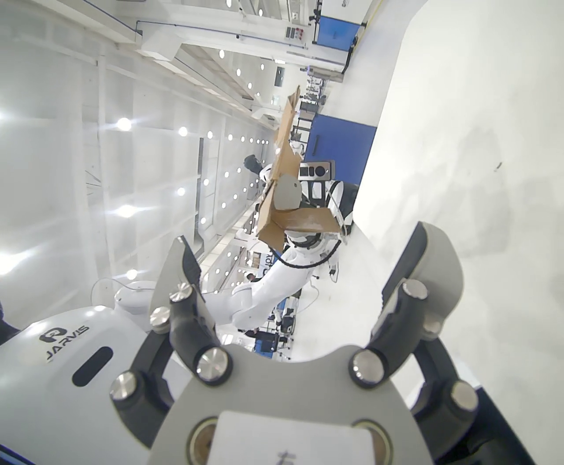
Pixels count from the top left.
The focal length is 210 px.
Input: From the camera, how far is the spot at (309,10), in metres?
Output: Somewhere near 4.623m.
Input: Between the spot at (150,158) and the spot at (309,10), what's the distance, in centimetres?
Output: About 485.7cm.
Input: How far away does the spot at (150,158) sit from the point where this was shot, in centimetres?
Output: Around 433.8cm.
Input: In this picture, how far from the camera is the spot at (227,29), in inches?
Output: 161.0in or so.
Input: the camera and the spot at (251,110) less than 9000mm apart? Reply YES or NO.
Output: YES
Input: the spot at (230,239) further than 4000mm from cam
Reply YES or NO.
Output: YES
